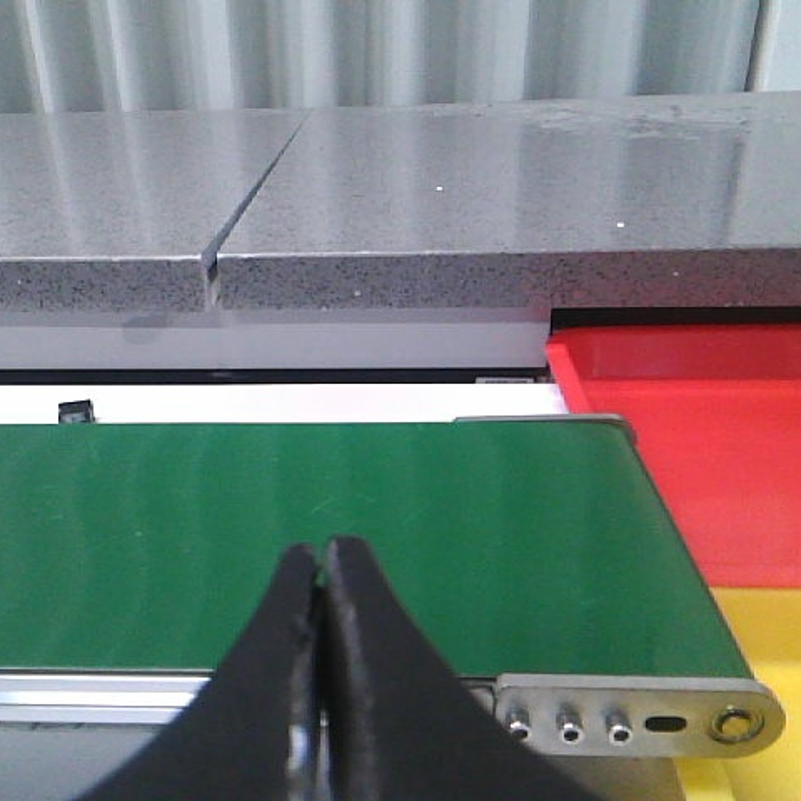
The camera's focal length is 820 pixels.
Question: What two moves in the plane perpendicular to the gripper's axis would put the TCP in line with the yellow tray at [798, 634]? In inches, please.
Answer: 7.2 in right / 5.3 in down.

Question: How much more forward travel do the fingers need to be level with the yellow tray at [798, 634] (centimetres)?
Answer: 17.2 cm.

